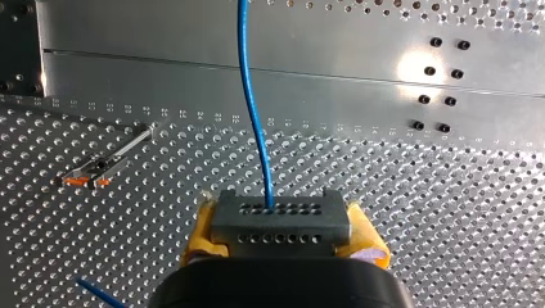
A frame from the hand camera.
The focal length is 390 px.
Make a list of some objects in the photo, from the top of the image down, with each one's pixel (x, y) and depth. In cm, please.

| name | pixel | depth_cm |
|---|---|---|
| black metal plate | [21, 66] | 41.4 |
| black screw | [4, 85] | 42.0 |
| black screw | [36, 89] | 41.8 |

